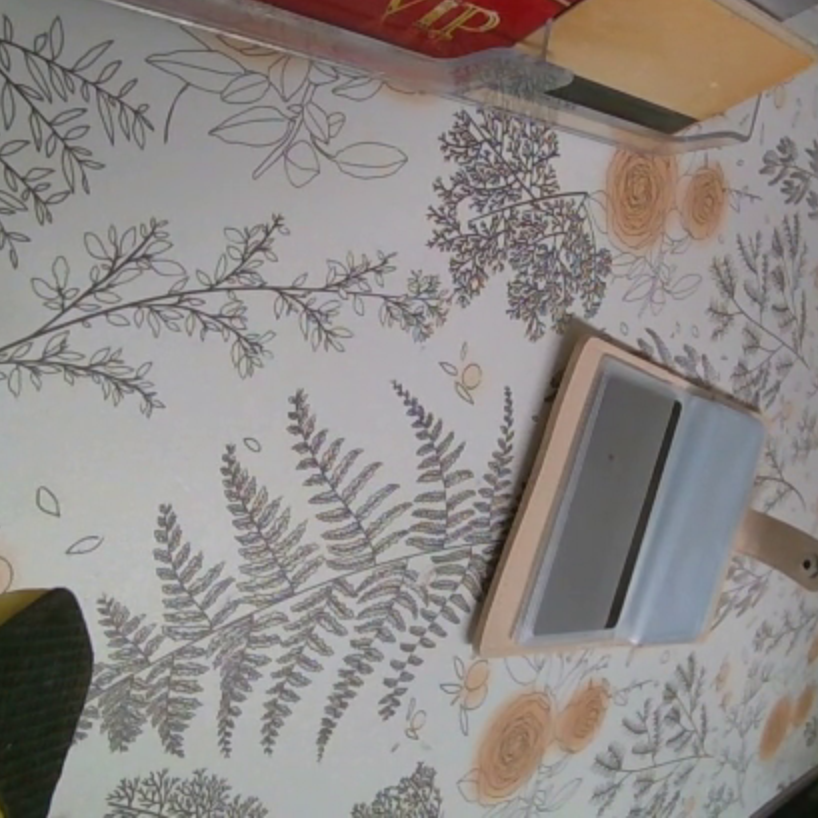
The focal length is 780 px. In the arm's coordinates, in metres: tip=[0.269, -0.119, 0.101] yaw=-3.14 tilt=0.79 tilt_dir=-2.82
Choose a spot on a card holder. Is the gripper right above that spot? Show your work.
Card holder: at (641, 499)
Spot straight below the gripper: (153, 442)
Gap right in the image: about 0.165 m
Gap up in the image: about -0.063 m
Image right, in the arm's axes = (cos(yaw), sin(yaw)) = (cos(-3.14), sin(-3.14)) = (-1.000, -0.002)
Image up, in the arm's axes = (-sin(yaw), cos(yaw)) = (0.002, -1.000)
Move = gap right * image right + gap up * image up = 0.165 * (-1.000, -0.002) + (-0.063) * (0.002, -1.000) = (-0.165, 0.063) m
New position = tip + move = (0.269, -0.119) + (-0.165, 0.063) = (0.104, -0.056) m
Distance to move = sqrt((-0.165)^2 + 0.063^2) = 0.177 m
Lined up (within 0.02 m)? 0.177 >= 0.02, so no
